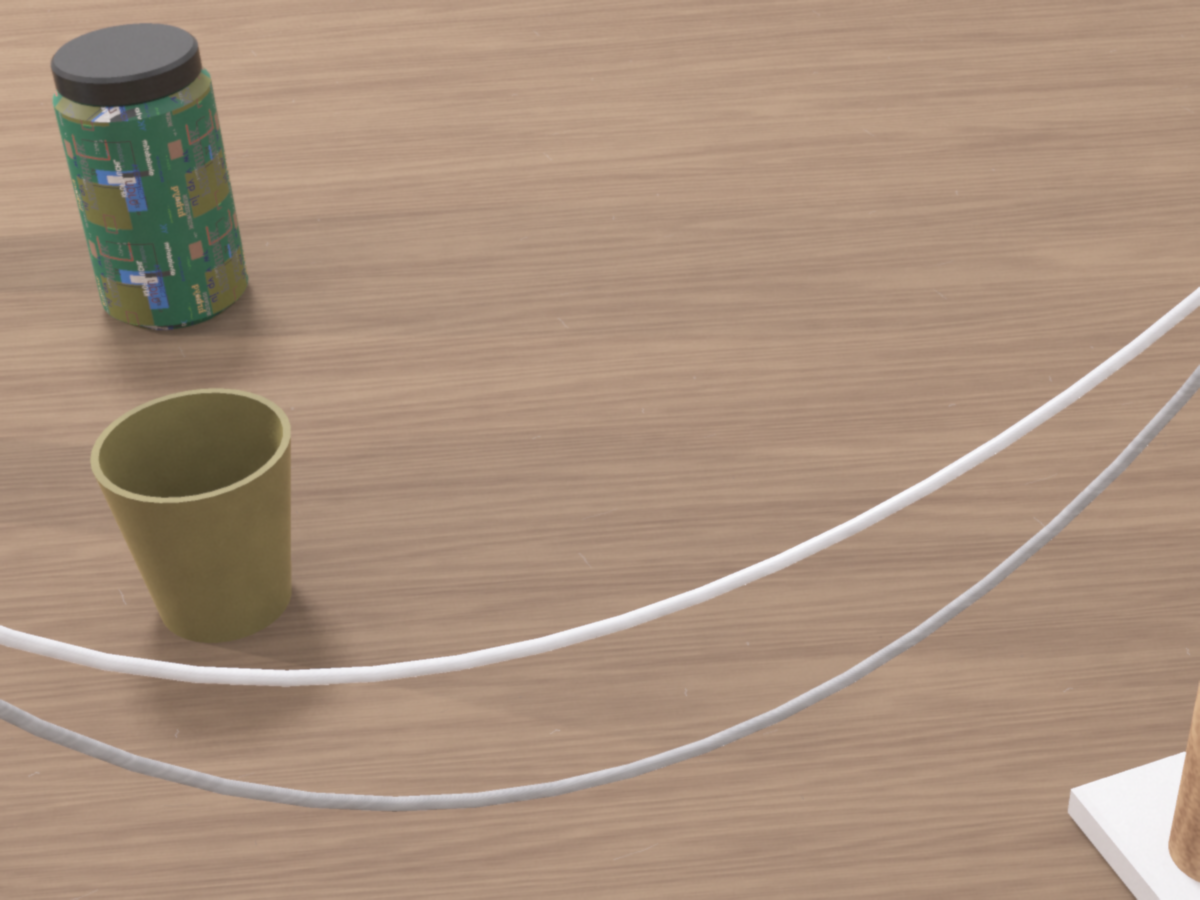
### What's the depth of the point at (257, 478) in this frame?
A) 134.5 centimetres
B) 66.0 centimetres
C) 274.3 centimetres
B) 66.0 centimetres

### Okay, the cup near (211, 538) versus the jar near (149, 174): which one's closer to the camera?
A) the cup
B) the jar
A) the cup

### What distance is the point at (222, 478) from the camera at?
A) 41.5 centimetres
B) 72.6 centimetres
B) 72.6 centimetres

